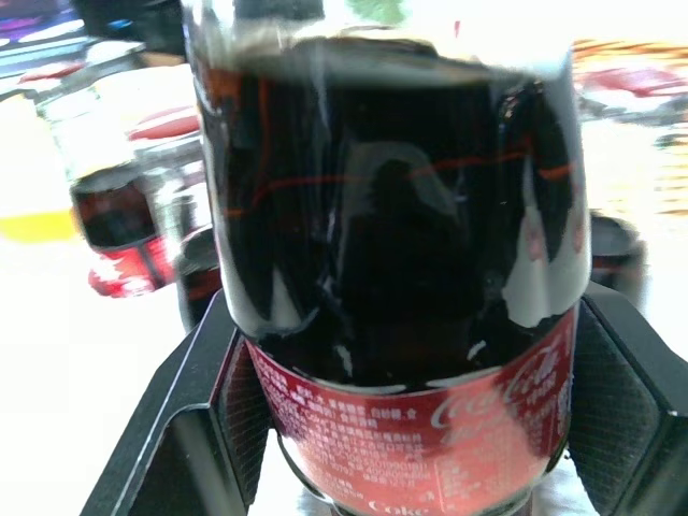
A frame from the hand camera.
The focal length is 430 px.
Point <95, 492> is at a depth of 5.3 cm.
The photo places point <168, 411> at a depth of 5.7 cm.
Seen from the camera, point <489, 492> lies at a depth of 6.1 cm.
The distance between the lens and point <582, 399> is 6.8 cm.
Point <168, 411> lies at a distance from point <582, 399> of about 6.3 cm.
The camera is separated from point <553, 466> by 6.8 cm.
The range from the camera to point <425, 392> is 5.3 cm.
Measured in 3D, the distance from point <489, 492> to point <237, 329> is 4.5 cm.
